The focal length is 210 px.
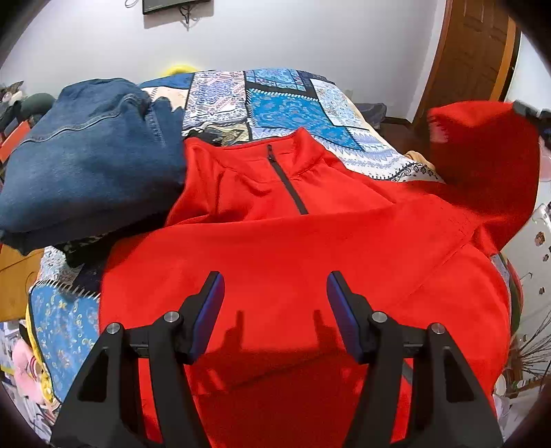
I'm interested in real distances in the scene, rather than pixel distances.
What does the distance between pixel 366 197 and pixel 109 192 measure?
0.987 ft

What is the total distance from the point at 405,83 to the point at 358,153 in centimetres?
184.3

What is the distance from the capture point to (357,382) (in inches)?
5.14

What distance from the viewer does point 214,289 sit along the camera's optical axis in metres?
0.10

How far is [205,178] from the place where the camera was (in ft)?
0.64

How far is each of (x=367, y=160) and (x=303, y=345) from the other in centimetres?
36.9

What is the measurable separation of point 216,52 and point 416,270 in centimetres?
142.1

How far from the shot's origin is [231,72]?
52.6 centimetres

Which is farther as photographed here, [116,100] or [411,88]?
[411,88]

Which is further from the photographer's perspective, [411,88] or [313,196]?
[411,88]

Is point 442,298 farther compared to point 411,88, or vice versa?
point 411,88

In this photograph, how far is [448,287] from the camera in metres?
0.17

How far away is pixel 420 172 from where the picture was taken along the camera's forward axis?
328 mm

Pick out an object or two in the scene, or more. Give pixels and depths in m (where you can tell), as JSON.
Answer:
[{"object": "patchwork bed cover", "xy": [285, 103], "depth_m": 0.515}, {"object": "dark half zip", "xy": [287, 182], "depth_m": 0.274}, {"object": "wooden door", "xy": [475, 58]}, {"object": "red pullover", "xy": [293, 248], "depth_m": 0.207}]

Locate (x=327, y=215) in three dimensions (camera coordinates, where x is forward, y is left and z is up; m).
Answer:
(0.238, -0.058, 0.006)

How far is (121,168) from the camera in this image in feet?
0.44

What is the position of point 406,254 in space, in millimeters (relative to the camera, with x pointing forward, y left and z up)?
(208, -149, -39)

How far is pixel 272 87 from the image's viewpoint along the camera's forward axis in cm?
52.9
